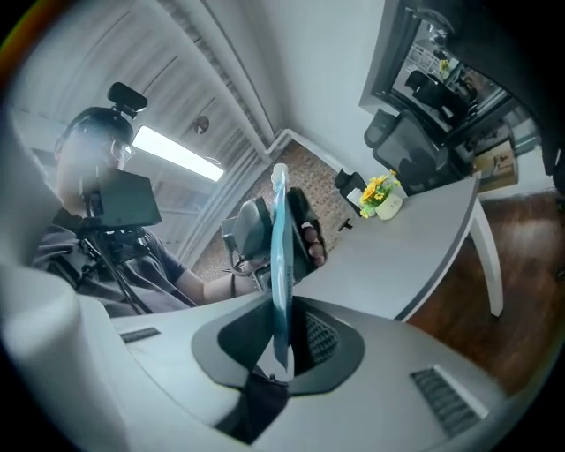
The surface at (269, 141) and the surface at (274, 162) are 474mm apart.
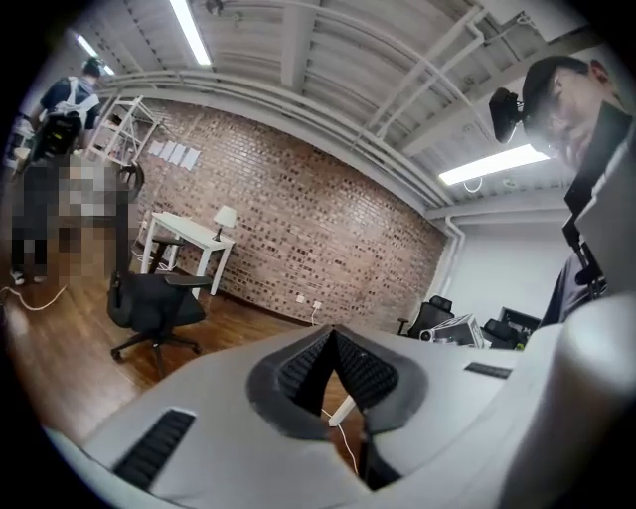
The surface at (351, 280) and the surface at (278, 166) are 1826mm apart.
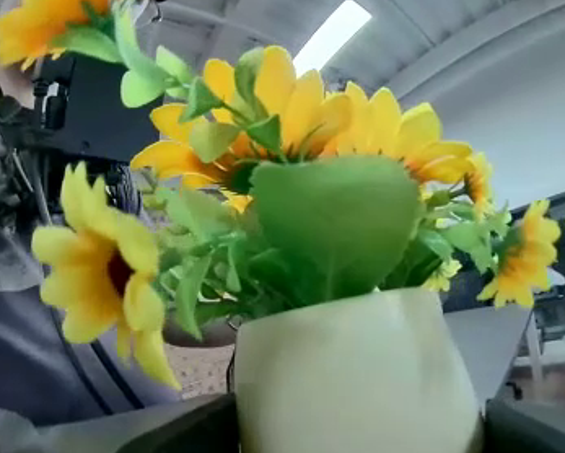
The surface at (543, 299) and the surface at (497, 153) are 1402mm apart.
